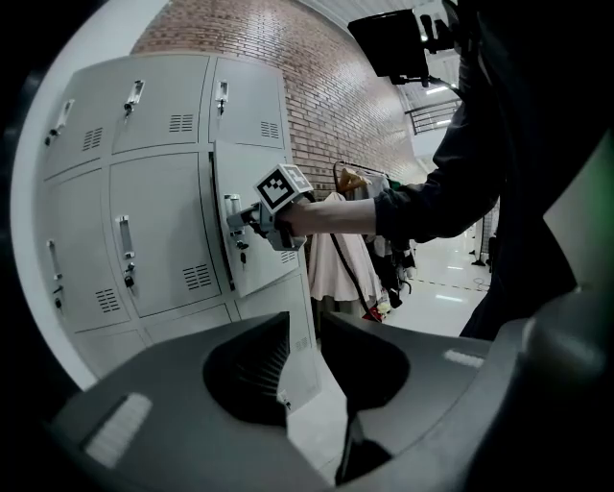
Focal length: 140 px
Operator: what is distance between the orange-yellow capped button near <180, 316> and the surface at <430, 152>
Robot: Not in the image.
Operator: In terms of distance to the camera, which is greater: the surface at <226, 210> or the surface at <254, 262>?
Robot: The surface at <254, 262>.
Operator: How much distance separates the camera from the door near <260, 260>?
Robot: ~42.8 cm.
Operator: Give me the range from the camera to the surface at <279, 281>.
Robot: ~51.0 cm.
